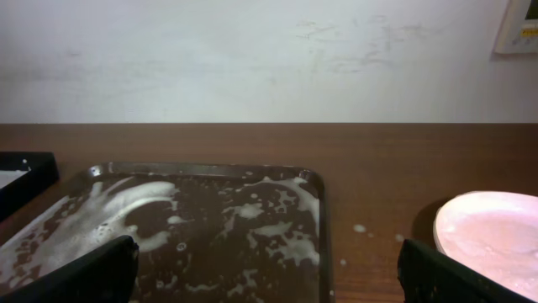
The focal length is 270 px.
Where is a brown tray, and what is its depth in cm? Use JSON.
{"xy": [219, 221], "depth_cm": 35.2}
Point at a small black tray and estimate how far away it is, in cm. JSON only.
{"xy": [42, 181], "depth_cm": 43.5}
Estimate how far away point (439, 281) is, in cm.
7.3
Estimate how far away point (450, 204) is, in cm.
31.9
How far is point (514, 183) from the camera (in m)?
0.391
